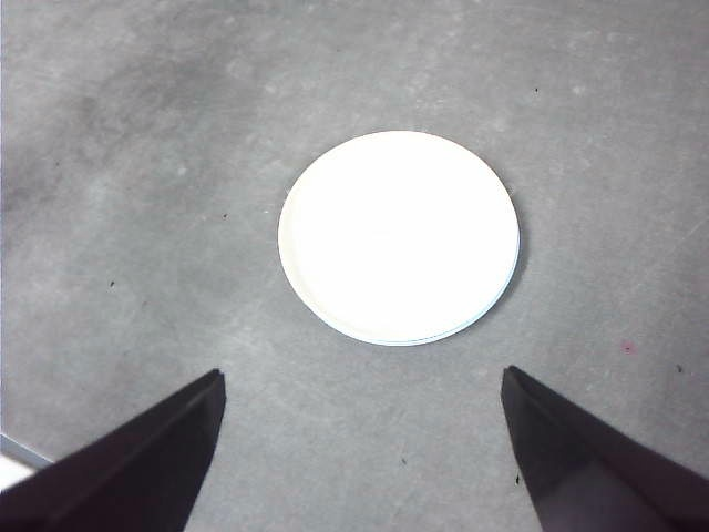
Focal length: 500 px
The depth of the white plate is 45.6cm.
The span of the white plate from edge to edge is 20.1cm.
